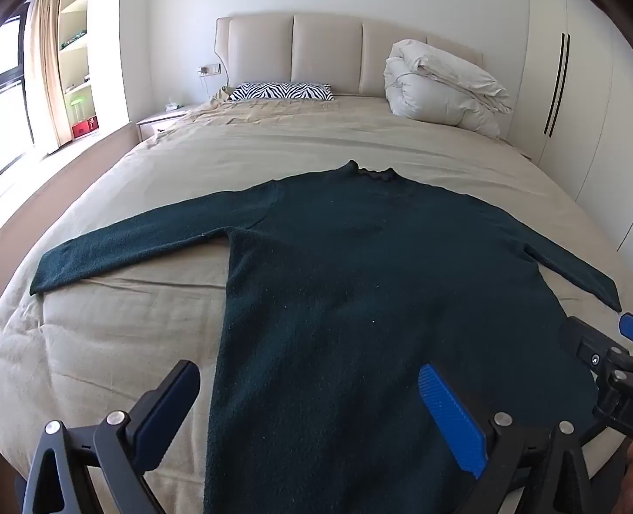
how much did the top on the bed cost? Can't tell the price from the photo.
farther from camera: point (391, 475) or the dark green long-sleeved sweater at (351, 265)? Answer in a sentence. I think the dark green long-sleeved sweater at (351, 265).
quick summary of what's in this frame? A dark long-sleeved top is spread out on a beige bed in a bright bedroom, with black and blue gripper jaws at the bottom of the view.
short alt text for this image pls Dark sweater laid flat on a bed
